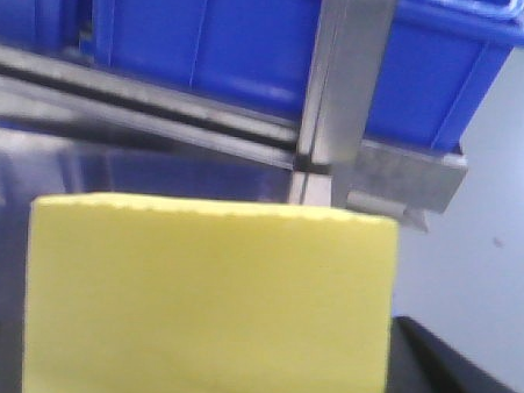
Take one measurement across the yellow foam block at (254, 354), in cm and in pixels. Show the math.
Real size: about 5.4 cm
Opposite edges: (24, 344), (387, 360)
Apparent size = sqrt((387 - 24)^2 + (360 - 344)^2) = 363 px
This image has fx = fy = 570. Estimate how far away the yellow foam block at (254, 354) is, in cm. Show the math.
Depth = focal length * real size / apparent size = 570 * 5.4 / 363 = 8.5 cm
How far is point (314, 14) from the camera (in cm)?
60.9
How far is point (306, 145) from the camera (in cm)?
61.9
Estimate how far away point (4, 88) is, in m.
0.65
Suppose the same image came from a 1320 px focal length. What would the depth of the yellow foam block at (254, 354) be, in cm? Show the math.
Depth = focal length * real size / apparent size = 1320 * 5.4 / 363 = 19.6 cm
